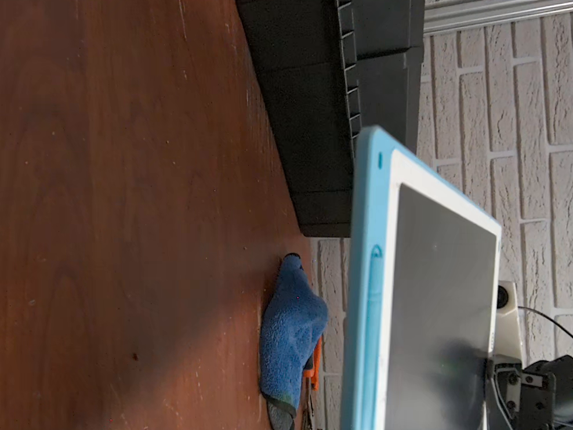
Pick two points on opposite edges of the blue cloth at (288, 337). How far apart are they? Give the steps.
Real span ≈ 13.4 cm
Edges: (268, 400), (307, 280)
Span in the image = sqrt((307 - 268)^2 + (400 - 280)^2) = 126 px
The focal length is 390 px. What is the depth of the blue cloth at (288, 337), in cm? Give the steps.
Depth = focal length * real span / span in the image = 390 * 13.4 / 126 = 41.5 cm
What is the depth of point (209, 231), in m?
0.30
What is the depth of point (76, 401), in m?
0.17
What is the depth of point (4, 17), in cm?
14.0
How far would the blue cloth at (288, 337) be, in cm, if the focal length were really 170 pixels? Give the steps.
Depth = focal length * real span / span in the image = 170 * 13.4 / 126 = 18.1 cm
